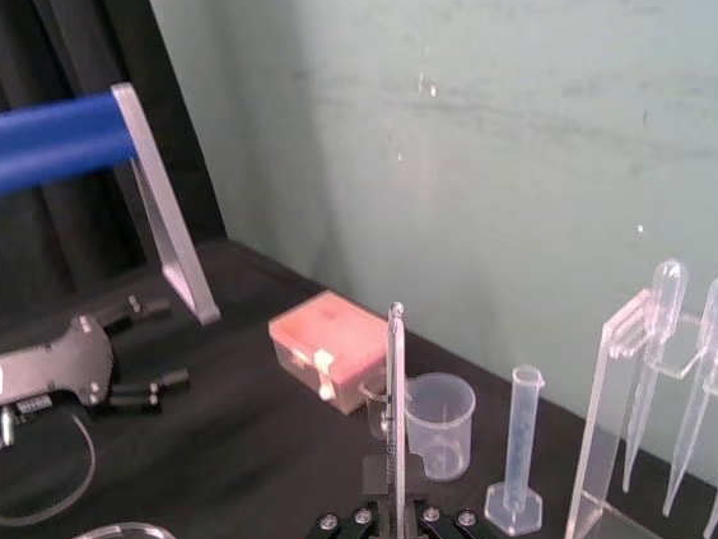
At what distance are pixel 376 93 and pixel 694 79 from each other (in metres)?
0.470

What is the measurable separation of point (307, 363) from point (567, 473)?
0.242 meters

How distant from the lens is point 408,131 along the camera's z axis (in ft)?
2.695

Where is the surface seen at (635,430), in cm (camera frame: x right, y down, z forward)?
(15.6, 9.0, 27.5)

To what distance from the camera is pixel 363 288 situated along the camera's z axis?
1124 millimetres

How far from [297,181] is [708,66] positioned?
82.1 cm

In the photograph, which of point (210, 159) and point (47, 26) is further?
point (210, 159)

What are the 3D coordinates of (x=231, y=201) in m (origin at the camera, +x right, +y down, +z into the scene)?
(-0.373, -0.196, 1.473)

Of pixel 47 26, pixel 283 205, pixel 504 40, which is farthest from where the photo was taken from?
pixel 283 205

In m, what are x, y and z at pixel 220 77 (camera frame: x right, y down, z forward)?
(-0.330, -0.459, 1.214)

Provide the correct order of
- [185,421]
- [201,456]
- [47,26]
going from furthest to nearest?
[47,26]
[185,421]
[201,456]

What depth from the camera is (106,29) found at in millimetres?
801

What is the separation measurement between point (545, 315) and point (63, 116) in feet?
2.211

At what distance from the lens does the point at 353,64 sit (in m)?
0.854

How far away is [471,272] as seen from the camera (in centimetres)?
84.0

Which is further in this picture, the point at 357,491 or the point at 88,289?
the point at 88,289

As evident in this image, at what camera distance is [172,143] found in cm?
90.8

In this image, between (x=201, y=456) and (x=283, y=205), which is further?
(x=283, y=205)

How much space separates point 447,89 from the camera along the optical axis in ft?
2.384

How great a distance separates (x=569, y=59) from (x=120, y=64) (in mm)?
684

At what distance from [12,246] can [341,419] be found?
3.085 feet

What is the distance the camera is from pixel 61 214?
1.018m

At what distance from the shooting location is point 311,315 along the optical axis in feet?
1.709
